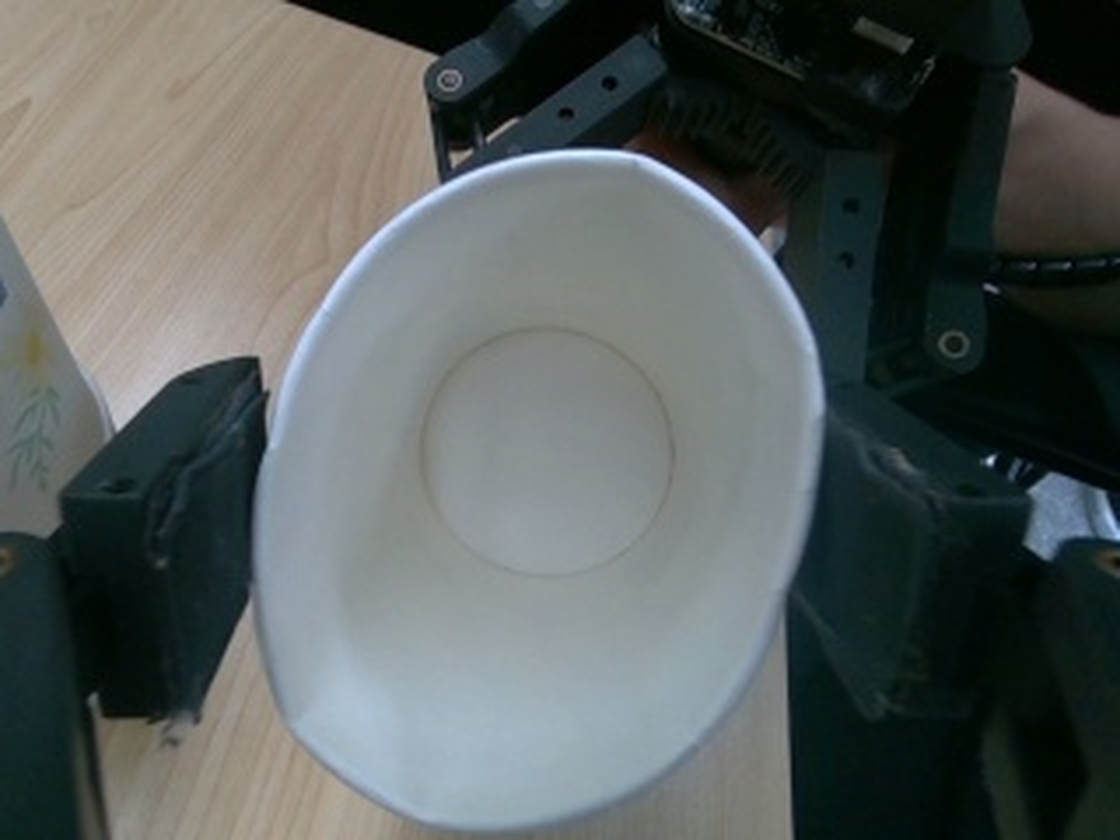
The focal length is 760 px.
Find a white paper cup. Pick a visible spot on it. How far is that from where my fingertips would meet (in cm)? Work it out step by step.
Where the fingertips would meet: at (529, 433), depth ≈ 11.2 cm
White paper cup: at (540, 467), depth ≈ 11.9 cm
Ahead = object depth - fingertip depth = 11.9 - 11.2 = 0.7 cm
Right of the fingertips ≈ 0.2 cm
Down from the fingertips ≈ 0.5 cm
Total distance = √(ahead² + right² + down²) = √(0.7² + 0.2² + 0.5²) = 0.9 cm
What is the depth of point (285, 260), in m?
0.338
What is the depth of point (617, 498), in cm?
11.6
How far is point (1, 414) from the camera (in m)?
0.123
